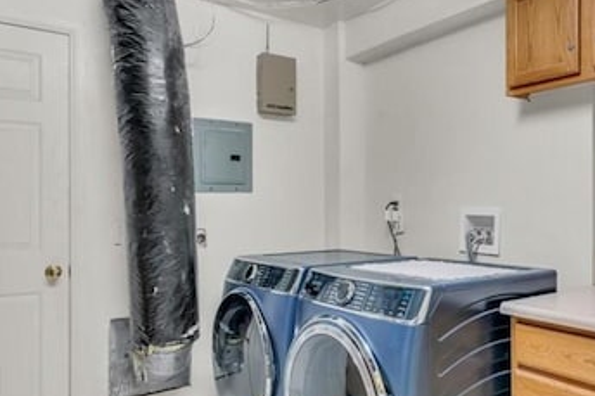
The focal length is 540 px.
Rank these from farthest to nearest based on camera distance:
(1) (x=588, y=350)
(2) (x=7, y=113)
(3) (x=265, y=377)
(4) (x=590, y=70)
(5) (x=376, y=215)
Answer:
1. (5) (x=376, y=215)
2. (2) (x=7, y=113)
3. (3) (x=265, y=377)
4. (4) (x=590, y=70)
5. (1) (x=588, y=350)

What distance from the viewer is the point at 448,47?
8.66 ft

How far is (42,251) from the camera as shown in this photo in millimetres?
2633

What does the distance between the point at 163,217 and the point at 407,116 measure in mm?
1366

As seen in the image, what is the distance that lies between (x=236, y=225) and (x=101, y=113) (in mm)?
852

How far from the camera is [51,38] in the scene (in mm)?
2665

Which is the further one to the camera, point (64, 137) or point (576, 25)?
point (64, 137)

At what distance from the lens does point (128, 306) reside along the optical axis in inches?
107

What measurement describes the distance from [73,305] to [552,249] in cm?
214

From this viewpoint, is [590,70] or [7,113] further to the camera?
[7,113]

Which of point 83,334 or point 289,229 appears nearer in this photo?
point 83,334

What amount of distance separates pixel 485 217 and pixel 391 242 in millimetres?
725

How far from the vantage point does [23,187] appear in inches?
102

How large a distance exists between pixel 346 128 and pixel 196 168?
93 centimetres

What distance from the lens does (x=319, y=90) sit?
11.0ft

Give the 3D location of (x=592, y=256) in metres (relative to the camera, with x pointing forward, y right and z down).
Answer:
(1.89, 1.12, 0.22)

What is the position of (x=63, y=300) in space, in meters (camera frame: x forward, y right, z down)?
(2.66, -1.04, 0.47)

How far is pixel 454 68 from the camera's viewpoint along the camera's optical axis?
8.55 feet

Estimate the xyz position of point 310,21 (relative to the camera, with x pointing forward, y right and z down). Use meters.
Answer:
(3.24, 0.09, -1.04)

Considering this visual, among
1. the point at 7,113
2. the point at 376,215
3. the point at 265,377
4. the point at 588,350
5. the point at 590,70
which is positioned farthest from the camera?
the point at 376,215

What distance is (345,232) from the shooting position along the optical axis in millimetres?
3241

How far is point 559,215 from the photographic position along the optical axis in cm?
203

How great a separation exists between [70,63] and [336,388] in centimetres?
190
